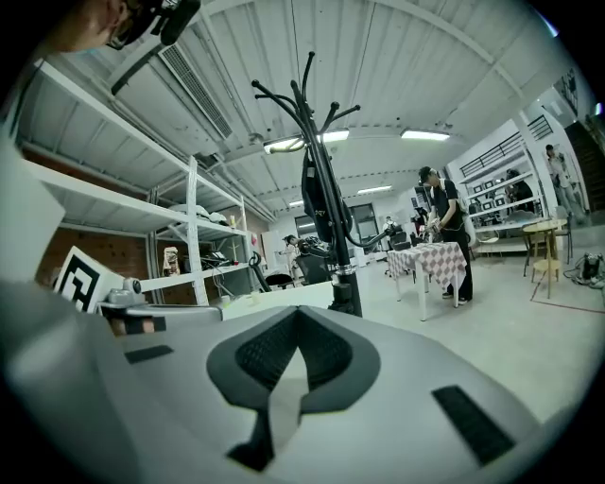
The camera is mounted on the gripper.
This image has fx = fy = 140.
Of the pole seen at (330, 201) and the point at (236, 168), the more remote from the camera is the point at (236, 168).
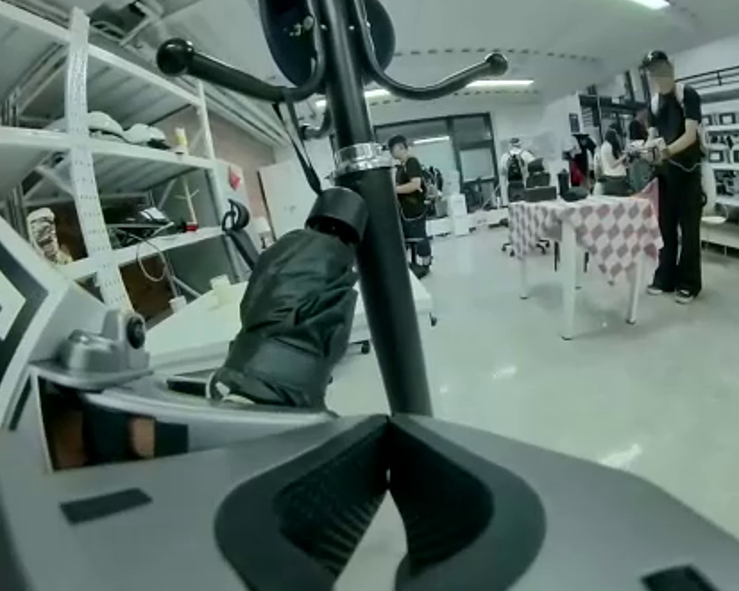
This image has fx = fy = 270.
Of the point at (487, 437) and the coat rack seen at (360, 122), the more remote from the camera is the coat rack seen at (360, 122).
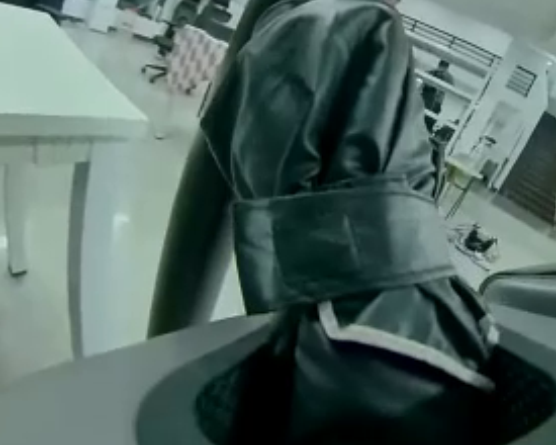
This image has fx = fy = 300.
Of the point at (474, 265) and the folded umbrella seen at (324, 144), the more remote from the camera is the point at (474, 265).
